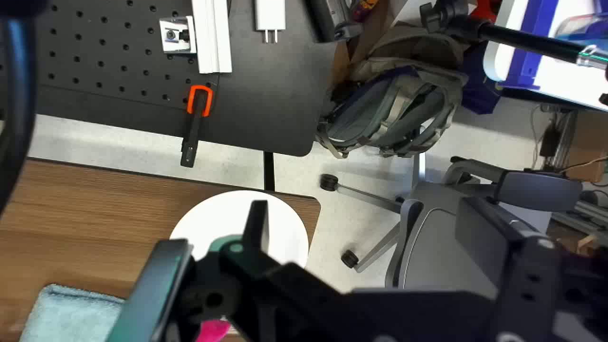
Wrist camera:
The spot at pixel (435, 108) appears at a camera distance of 1.009 meters.
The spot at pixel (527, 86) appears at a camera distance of 0.500 meters.
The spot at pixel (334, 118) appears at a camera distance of 1.062 meters.
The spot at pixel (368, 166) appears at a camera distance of 1.298 meters.
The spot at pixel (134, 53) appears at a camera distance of 0.436 meters.
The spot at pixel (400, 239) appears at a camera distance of 0.960 meters.
